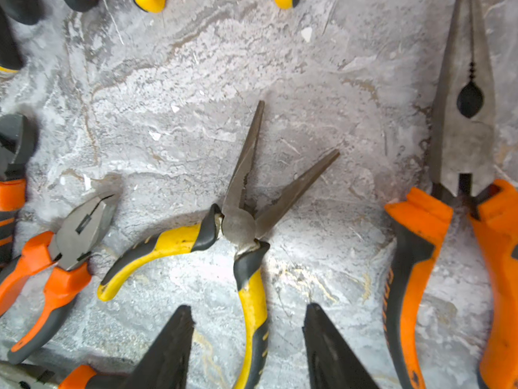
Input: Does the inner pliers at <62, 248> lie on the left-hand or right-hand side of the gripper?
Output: The inner pliers at <62, 248>? left.
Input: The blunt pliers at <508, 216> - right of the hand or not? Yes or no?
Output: yes
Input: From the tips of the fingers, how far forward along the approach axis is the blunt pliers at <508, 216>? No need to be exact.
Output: About 2 cm along the axis.
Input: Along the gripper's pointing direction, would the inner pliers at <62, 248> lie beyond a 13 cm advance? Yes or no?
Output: no
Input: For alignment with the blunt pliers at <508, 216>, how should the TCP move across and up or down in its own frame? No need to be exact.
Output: Move 10 cm to the right and 3 cm up.
